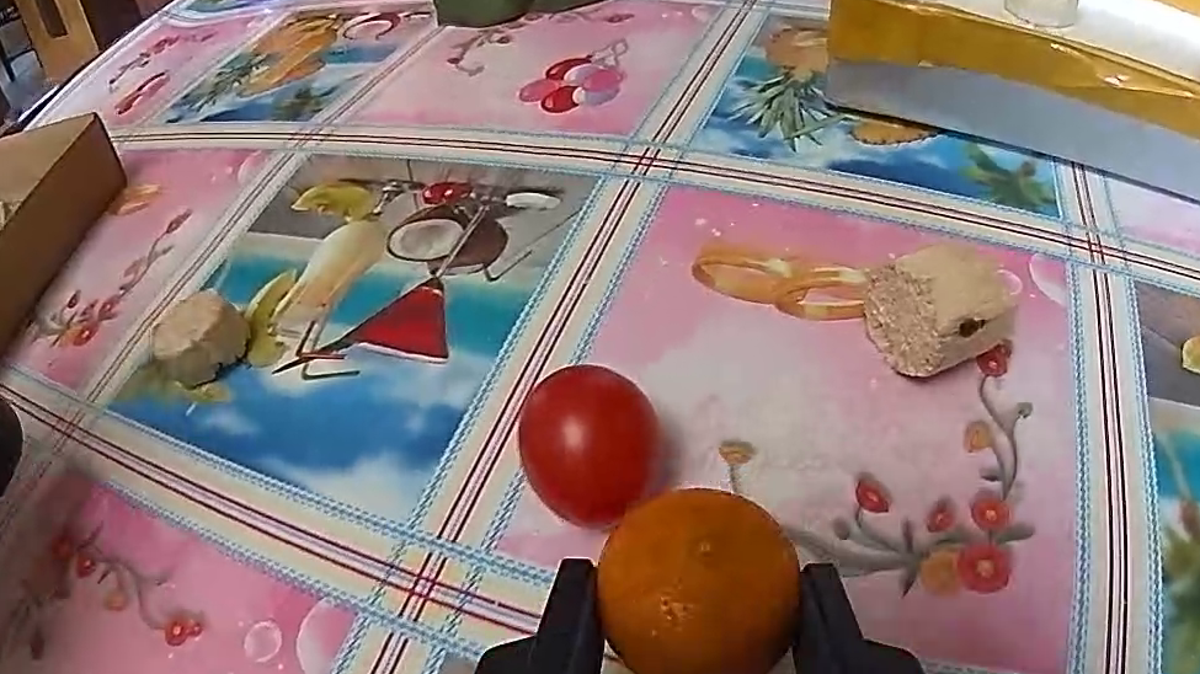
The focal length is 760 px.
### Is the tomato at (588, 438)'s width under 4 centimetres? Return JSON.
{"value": true}

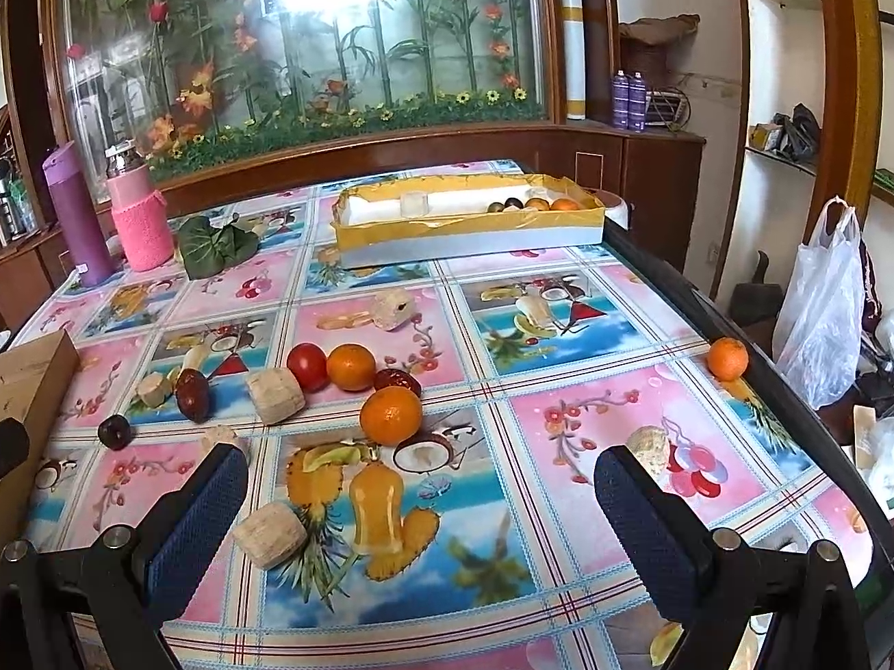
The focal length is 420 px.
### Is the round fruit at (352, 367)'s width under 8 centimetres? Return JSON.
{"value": true}

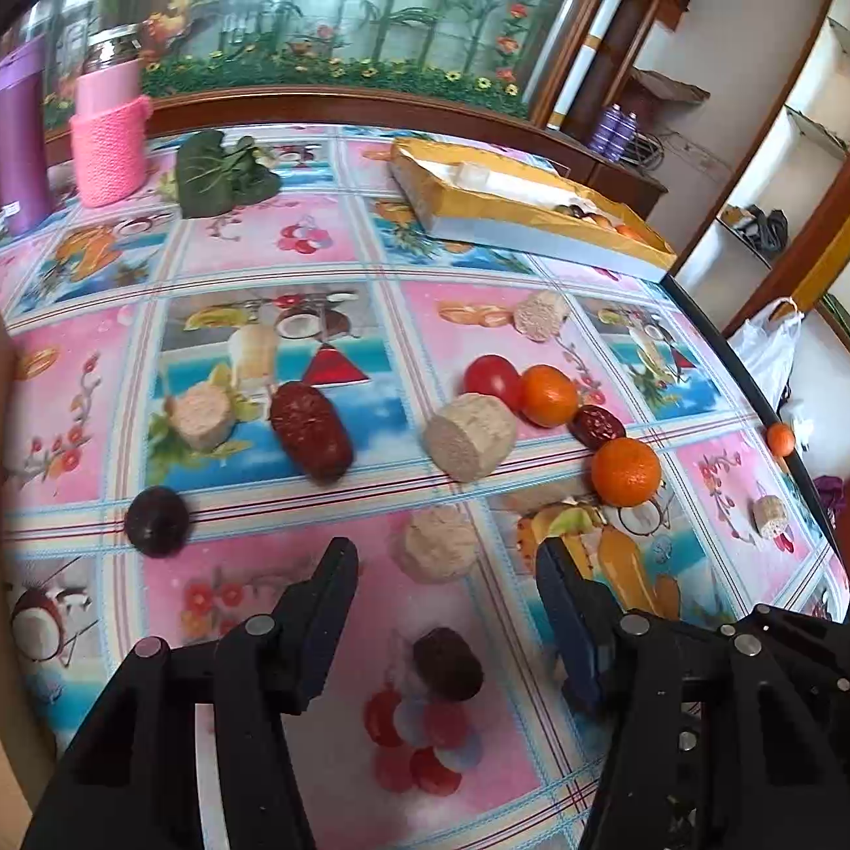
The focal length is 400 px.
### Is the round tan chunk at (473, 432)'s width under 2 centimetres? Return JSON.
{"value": false}

